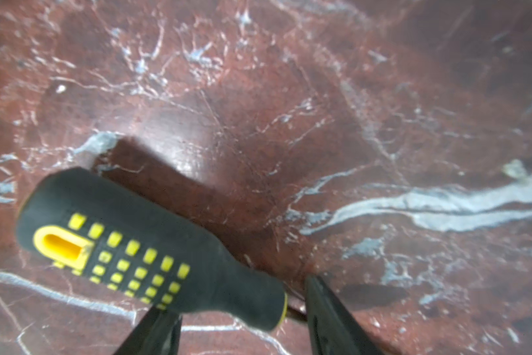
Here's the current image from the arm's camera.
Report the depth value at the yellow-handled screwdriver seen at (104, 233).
0.066 m.
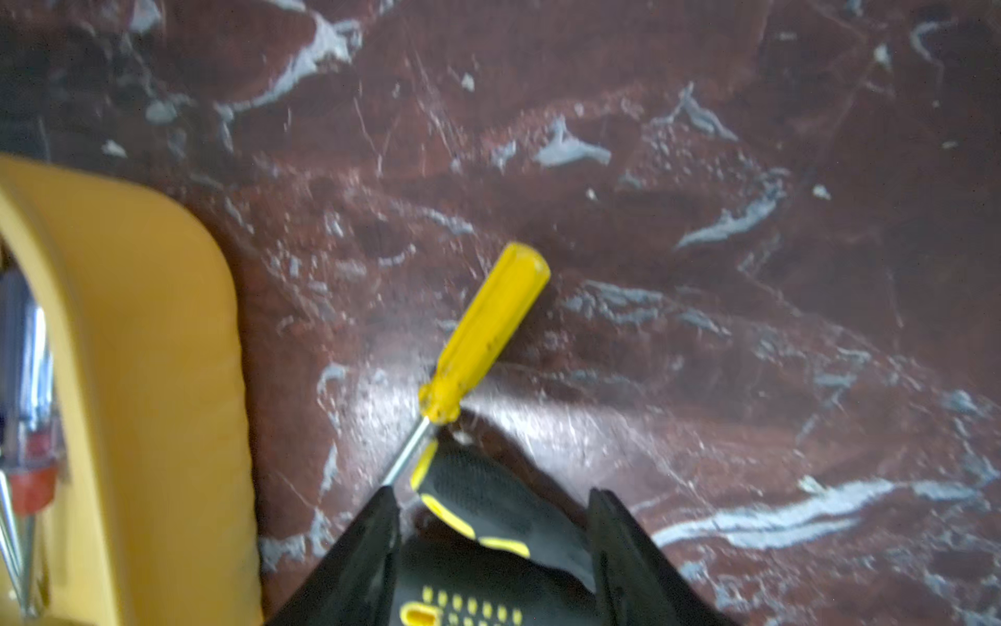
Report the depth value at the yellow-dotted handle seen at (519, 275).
0.115 m.
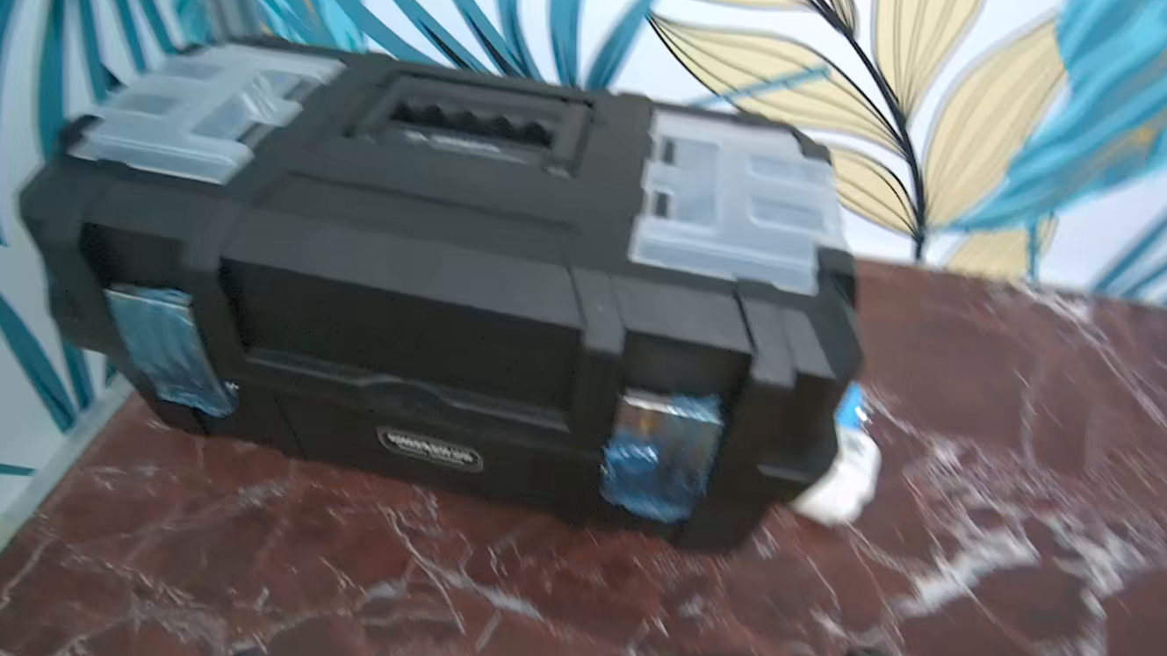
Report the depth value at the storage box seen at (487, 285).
0.252 m.
